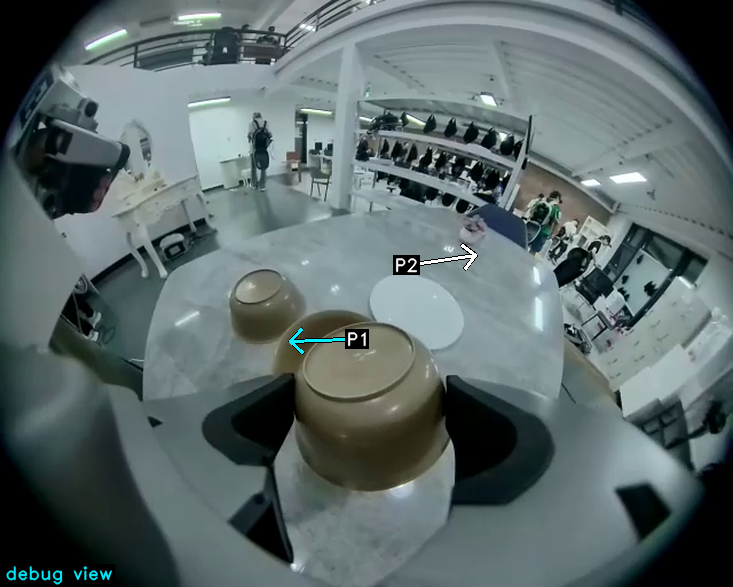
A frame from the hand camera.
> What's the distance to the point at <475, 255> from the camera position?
46.4 centimeters.
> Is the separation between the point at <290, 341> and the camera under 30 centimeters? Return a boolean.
True
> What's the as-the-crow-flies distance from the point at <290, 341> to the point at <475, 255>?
52.7 centimeters.
